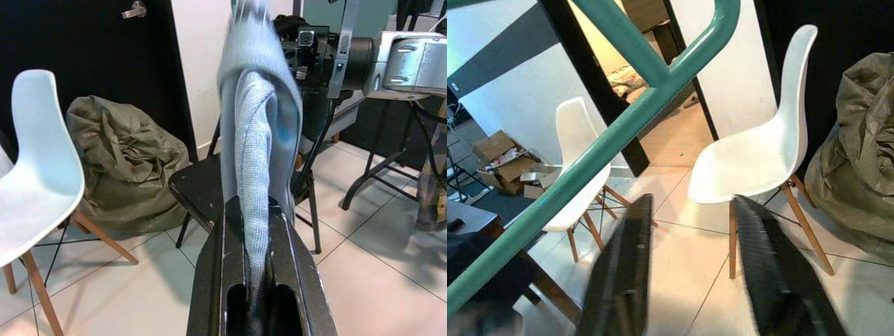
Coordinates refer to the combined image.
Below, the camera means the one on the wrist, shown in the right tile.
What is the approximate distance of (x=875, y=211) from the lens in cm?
79.4

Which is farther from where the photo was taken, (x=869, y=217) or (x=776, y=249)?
(x=869, y=217)

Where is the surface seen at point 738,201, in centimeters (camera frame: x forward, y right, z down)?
(10.5, 2.5, 1.2)

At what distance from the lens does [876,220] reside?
2.615 feet

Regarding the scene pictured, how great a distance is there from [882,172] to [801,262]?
827 mm

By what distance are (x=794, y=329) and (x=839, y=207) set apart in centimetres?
96.9

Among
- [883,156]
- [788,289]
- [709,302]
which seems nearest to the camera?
[788,289]

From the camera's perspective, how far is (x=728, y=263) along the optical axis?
109.6 cm

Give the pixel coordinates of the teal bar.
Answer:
(607, 140)

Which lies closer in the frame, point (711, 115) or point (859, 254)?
point (859, 254)

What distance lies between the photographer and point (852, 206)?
86.4 cm

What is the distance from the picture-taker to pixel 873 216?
2.640ft

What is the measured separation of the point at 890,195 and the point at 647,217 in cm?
85.2

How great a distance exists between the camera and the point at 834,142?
35.07 inches

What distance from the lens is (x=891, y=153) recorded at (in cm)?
72.3

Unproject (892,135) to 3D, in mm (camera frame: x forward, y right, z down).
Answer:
(720, 561, -81)

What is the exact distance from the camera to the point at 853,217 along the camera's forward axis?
851 millimetres

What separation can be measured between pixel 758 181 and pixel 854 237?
0.371m
